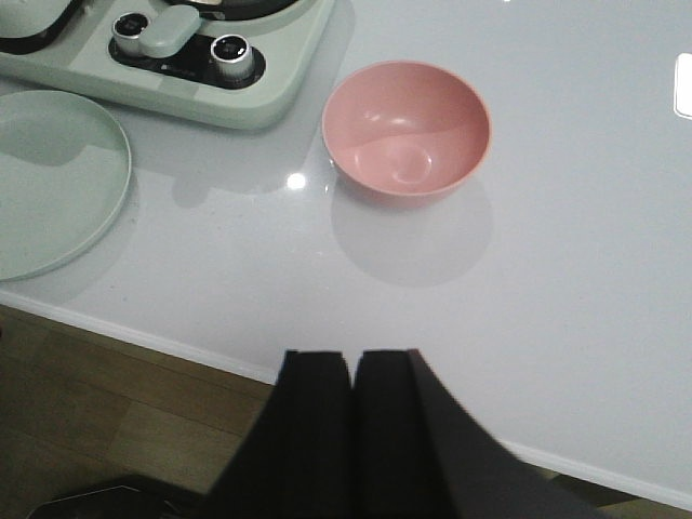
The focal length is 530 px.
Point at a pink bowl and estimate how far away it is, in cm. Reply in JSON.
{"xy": [407, 127], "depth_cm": 47.2}
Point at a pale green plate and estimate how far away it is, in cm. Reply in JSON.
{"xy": [66, 159], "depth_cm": 46.4}
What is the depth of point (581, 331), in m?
0.41
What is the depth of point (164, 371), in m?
1.15
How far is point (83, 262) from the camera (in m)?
0.43
